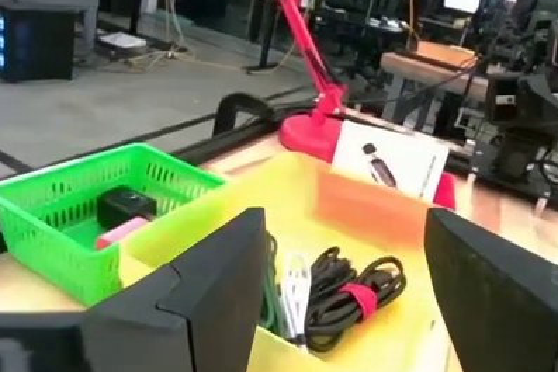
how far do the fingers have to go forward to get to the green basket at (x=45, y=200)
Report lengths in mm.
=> 223
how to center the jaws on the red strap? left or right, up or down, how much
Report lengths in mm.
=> 32 to the right / 166 down
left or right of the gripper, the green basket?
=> left
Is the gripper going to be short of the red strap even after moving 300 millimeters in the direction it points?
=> No
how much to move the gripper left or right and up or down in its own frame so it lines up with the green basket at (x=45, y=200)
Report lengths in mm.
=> 215 to the left / 102 down
